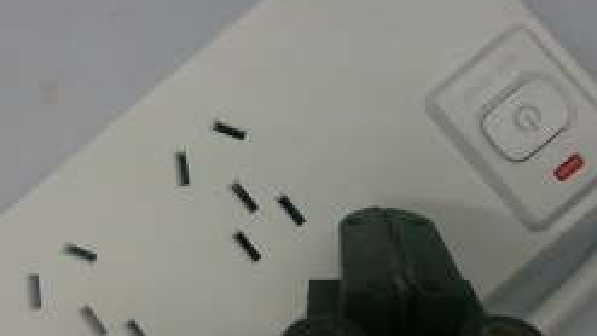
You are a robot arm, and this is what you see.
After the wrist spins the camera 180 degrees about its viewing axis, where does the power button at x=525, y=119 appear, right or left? left
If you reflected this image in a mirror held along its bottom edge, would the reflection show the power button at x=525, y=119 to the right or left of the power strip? right
